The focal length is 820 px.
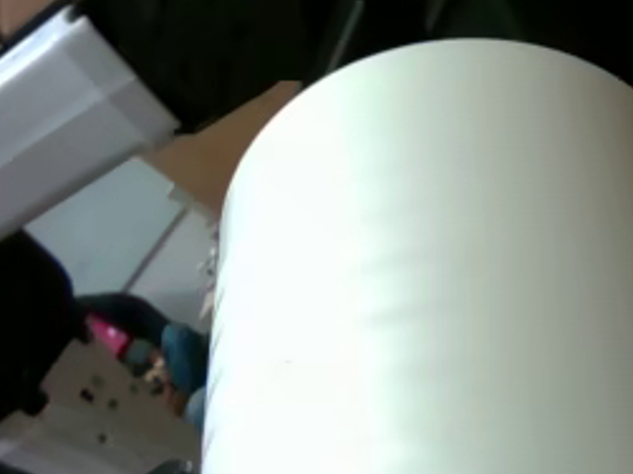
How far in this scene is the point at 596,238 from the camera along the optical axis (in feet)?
0.261

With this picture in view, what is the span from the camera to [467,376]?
0.071 meters

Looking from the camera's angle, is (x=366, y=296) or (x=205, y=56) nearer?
(x=366, y=296)

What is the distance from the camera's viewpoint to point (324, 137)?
9.4 centimetres

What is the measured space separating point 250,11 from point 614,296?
202 mm

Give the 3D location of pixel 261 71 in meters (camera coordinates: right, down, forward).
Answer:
(-0.017, -0.053, 0.272)

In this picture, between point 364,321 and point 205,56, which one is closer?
point 364,321

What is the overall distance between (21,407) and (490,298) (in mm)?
389

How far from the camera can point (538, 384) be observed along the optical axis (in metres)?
0.070

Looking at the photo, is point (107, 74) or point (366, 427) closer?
point (366, 427)

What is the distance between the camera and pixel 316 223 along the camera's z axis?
0.286 ft

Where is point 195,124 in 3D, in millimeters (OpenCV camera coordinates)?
(-40, -39, 298)

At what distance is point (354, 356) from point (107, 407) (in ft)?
1.291

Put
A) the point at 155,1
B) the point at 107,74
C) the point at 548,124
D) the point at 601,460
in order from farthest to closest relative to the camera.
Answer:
the point at 107,74 → the point at 155,1 → the point at 548,124 → the point at 601,460

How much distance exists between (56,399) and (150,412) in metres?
0.050

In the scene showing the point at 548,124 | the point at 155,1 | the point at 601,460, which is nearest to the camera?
the point at 601,460

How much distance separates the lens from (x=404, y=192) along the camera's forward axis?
84mm

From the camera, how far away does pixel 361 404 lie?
0.074 meters

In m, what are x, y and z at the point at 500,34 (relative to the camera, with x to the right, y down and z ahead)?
(0.035, -0.038, 0.151)

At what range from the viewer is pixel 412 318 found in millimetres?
76

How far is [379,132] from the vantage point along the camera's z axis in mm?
90
